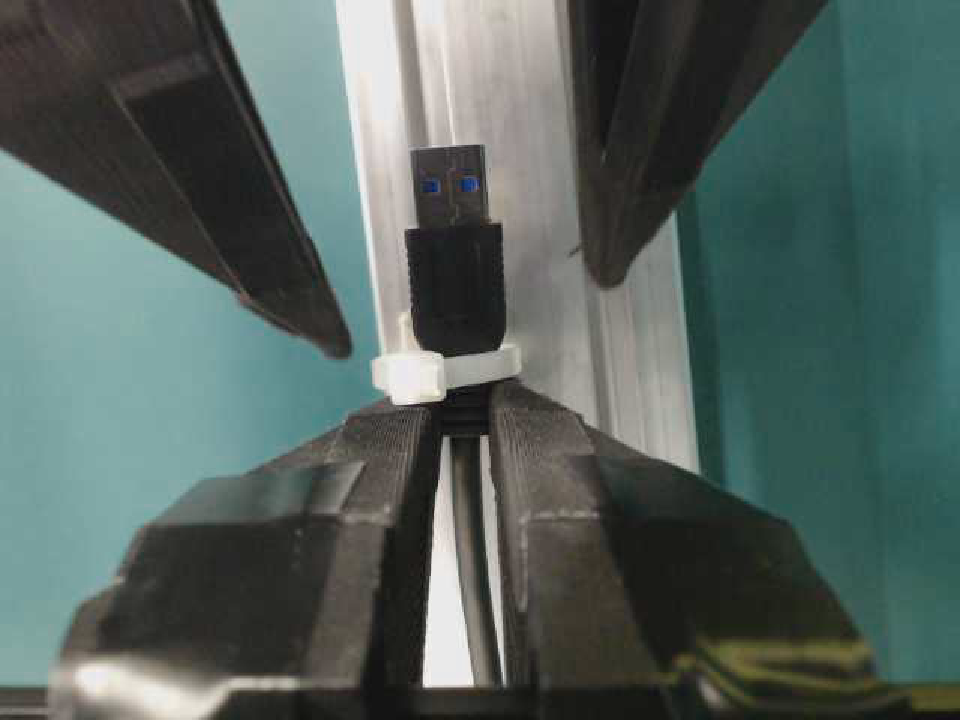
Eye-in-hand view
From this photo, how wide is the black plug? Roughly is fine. About 15mm, judging by the image.
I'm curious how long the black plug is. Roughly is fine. Around 33mm, longest side.
